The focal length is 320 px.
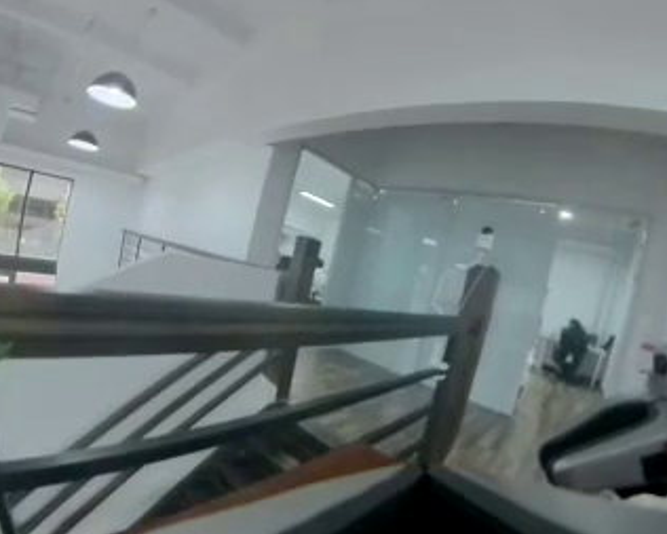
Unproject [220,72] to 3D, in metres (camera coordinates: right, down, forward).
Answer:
(-1.629, -2.663, 4.197)

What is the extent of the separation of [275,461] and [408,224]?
3358 mm

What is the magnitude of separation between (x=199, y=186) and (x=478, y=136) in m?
3.71

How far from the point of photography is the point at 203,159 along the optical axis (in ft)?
14.72

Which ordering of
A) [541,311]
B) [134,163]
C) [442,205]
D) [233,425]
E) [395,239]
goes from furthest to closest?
[134,163], [395,239], [442,205], [541,311], [233,425]

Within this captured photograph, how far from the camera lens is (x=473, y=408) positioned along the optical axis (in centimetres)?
301.7

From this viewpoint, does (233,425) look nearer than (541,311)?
Yes

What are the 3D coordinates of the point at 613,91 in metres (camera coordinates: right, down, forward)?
(1.270, -0.917, 1.086)

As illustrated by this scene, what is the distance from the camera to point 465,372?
4.953 ft

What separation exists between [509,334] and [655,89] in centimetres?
280.7

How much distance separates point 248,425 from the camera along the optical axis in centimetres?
57.9

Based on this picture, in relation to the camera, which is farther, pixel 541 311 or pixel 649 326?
pixel 541 311

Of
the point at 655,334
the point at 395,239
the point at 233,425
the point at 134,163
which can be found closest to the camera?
the point at 233,425

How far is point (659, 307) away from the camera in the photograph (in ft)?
6.56

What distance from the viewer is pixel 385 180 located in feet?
14.69

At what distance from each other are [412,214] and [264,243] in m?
2.03

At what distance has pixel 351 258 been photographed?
4.55 meters

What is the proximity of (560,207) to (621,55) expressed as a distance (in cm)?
223.8

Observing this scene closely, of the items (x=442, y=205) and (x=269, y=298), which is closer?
(x=269, y=298)

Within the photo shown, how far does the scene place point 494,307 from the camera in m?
3.31

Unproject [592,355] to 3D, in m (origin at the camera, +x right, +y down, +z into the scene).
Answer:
(3.804, 1.263, 3.605)

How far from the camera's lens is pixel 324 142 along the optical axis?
380.6 cm

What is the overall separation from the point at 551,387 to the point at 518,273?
257.7cm
